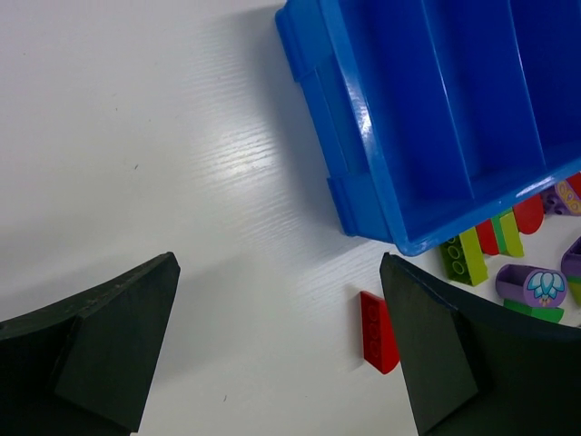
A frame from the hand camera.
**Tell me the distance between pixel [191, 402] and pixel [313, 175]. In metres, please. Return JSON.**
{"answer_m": 0.199}

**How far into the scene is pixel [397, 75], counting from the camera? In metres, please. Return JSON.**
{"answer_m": 0.296}

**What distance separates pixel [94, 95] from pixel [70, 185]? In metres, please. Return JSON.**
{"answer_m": 0.062}

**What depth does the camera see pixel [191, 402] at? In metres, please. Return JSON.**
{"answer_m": 0.267}

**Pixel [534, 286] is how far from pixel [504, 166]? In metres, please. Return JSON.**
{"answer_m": 0.123}

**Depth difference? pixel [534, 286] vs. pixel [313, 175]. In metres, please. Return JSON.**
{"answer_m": 0.055}

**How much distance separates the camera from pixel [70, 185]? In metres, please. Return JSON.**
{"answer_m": 0.231}

